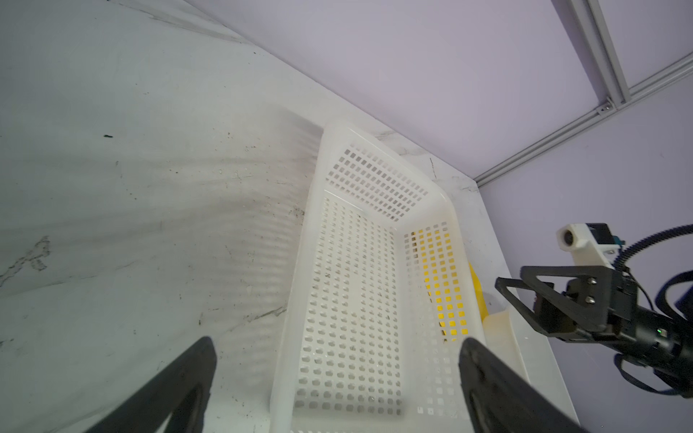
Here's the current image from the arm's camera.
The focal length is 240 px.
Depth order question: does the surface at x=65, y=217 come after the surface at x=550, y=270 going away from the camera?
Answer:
No
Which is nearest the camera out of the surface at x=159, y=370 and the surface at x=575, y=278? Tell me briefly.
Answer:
The surface at x=159, y=370 is closer.
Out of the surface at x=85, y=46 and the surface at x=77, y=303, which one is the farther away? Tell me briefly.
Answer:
The surface at x=85, y=46 is further away.
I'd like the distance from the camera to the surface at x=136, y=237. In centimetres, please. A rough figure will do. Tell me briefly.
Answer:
Depth: 23 cm.
